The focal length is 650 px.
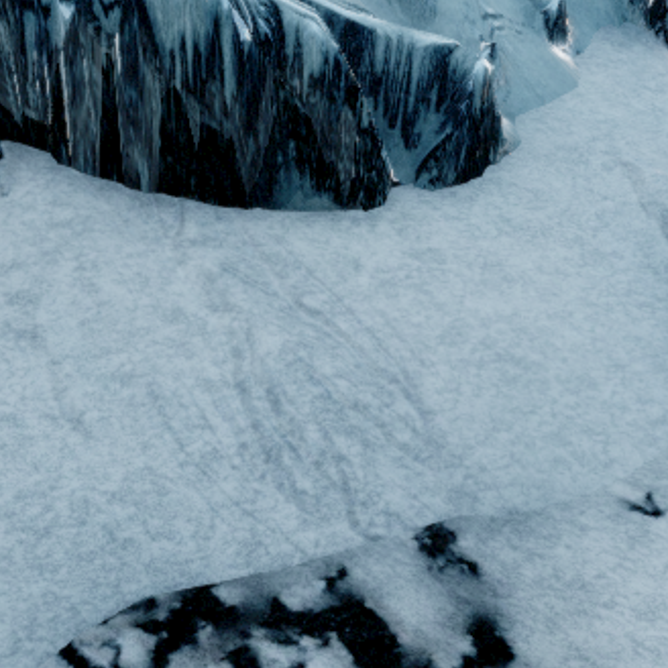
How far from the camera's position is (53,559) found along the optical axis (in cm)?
295

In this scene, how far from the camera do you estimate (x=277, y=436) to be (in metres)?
3.75

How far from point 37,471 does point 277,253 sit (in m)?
2.28

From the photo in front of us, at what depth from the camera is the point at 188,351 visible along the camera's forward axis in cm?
402

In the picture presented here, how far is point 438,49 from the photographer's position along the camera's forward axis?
18.7 feet

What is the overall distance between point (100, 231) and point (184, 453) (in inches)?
71.4

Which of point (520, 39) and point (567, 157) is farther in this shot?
point (520, 39)

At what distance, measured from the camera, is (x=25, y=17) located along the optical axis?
4.37m

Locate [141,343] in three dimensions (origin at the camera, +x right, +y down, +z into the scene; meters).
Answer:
(-1.20, 0.07, 4.00)

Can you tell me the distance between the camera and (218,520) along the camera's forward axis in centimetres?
333

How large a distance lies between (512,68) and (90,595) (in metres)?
6.76

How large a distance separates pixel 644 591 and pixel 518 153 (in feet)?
14.8

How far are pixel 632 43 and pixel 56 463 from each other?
8.66 metres

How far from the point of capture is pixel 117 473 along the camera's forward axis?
3.38 m

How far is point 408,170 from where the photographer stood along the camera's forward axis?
5751 millimetres

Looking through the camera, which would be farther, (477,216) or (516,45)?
(516,45)

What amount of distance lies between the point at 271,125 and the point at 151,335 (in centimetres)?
179

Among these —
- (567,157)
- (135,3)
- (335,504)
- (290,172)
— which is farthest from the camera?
(567,157)

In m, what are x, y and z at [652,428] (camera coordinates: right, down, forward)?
(2.13, 0.65, 4.39)

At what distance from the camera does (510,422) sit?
421 cm

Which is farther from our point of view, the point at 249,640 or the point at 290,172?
the point at 290,172

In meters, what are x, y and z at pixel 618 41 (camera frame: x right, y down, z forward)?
(3.53, -3.60, 8.63)

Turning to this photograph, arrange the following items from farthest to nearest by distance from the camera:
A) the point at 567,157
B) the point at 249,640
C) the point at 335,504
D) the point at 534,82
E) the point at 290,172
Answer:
the point at 534,82 > the point at 567,157 > the point at 290,172 > the point at 335,504 > the point at 249,640
